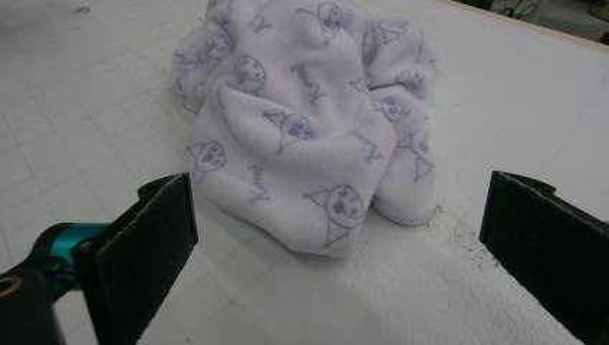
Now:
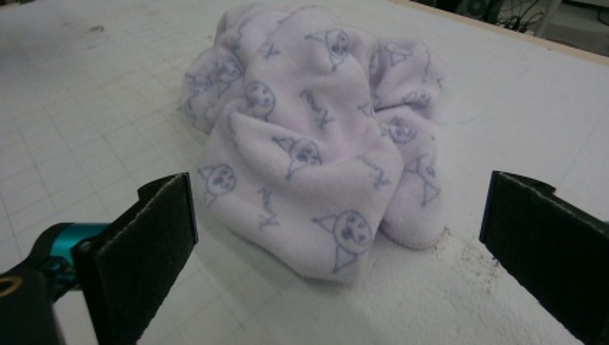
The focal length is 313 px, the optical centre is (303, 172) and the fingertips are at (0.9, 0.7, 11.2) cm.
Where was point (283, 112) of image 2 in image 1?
[274, 87]
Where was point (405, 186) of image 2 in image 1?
[398, 161]
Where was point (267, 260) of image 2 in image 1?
[258, 237]
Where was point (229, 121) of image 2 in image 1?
[218, 96]
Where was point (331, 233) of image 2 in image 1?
[322, 208]
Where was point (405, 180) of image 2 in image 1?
[398, 156]
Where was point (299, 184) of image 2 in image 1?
[290, 158]
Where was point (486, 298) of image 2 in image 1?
[477, 273]
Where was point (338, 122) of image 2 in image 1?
[330, 98]
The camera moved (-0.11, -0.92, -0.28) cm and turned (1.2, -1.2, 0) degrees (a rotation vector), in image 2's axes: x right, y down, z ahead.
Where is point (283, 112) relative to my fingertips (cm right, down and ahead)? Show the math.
In image 1: (274, 87)
Lens distortion: small
Without the rotation = (274, 87) rotated by (-1.2, 1.2, 0) degrees = (281, 94)
Disparity in y = 94 - 112 = -18 px
Pixels from centre = 94 - 172 = -78 px
Depth = (focal length × move down - pixels from centre × move ahead) / disparity = (313 × (-0.92) - (-78) × (-0.28)) / (-18) = (-287.96 - 21.84) / (-18) = -309.8 / (-18) = 17.2 cm
Right of the camera = (x - centre x) × depth / focal length = (283 - 303) × 17.2 / 313 = -1.1 cm
Down from the camera = (y - centre y) × depth / focal length = (112 - 172) × 17.2 / 313 = -3.3 cm
From the fingertips = (right, down, depth) - fingertips = (-1.1, -3.3, 17.2) - (0.9, 0.7, 11.2) = (-2.0, -4.0, 6.0) cm
Would closing now pinch that exact spot? no
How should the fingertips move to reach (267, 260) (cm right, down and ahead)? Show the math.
In image 1: (258, 237)
Lens distortion: small
Without the rotation = (258, 237) rotated by (-1.2, 1.2, 0) degrees = (264, 244)
Disparity in y = 244 - 260 = -16 px
Pixels from centre = 244 - 172 = 72 px
Depth = (focal length × move down - pixels from centre × move ahead) / disparity = (313 × (-0.92) - 72 × (-0.28)) / (-16) = (-287.96 - (-20.16)) / (-16) = -267.8 / (-16) = 16.7 cm
Right of the camera = (x - centre x) × depth / focal length = (267 - 303) × 16.7 / 313 = -1.9 cm
Down from the camera = (y - centre y) × depth / focal length = (260 - 172) × 16.7 / 313 = 4.7 cm
From the fingertips = (right, down, depth) - fingertips = (-1.9, 4.7, 16.7) - (0.9, 0.7, 11.2) = (-2.8, 4.0, 5.5) cm
Would closing now pinch that exact spot? no
